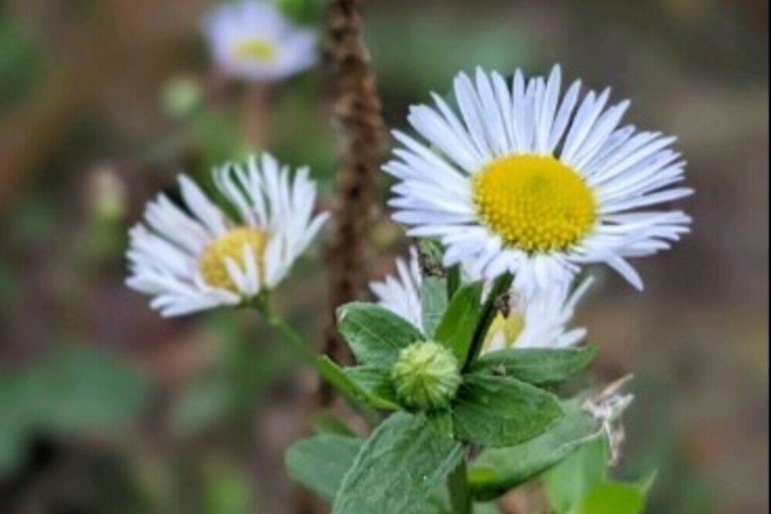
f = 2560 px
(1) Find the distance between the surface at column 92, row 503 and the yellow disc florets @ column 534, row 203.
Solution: They're about 5.3 in apart.
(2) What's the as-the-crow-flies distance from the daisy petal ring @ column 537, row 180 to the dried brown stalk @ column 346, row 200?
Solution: Just about 1.7 in.
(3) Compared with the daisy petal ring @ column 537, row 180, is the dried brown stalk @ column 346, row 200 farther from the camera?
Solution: yes
